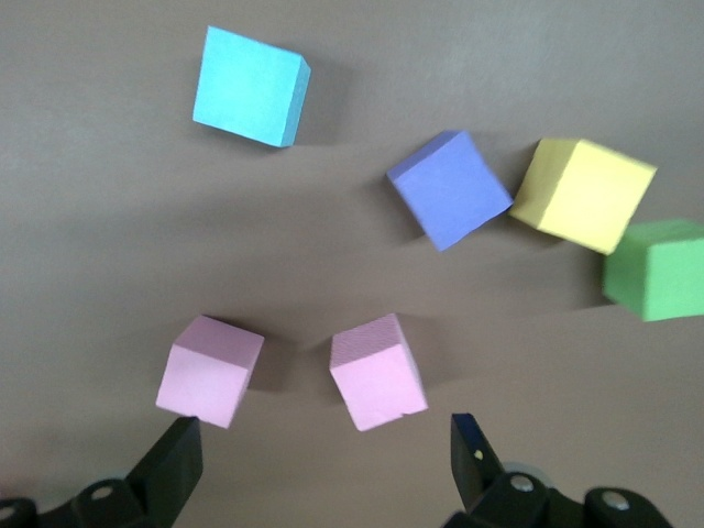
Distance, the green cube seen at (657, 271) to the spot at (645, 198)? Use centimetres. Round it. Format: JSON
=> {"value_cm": 8}
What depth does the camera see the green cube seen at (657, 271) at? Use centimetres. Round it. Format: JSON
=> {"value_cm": 31}
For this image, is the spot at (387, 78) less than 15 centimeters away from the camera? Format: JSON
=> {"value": false}
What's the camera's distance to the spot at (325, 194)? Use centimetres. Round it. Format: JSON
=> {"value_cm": 35}
